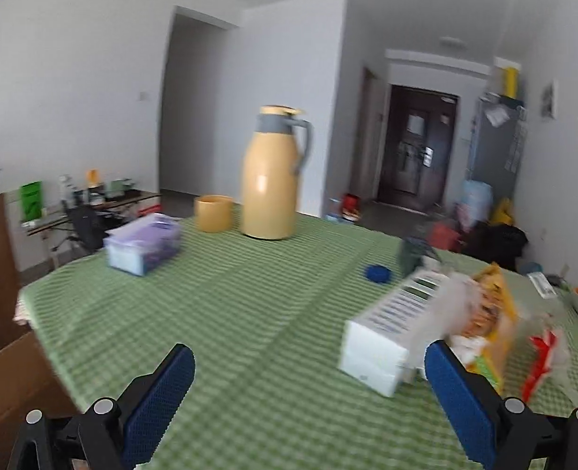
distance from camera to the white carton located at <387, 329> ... 11 in
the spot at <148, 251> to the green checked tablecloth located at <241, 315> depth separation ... 3 in
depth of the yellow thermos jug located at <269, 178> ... 25 in
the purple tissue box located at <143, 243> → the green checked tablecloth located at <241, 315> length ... 9 in
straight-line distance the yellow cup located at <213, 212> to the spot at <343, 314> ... 17 in
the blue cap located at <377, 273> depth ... 22 in
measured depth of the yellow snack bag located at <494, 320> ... 11 in
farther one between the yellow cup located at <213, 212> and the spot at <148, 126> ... the spot at <148, 126>
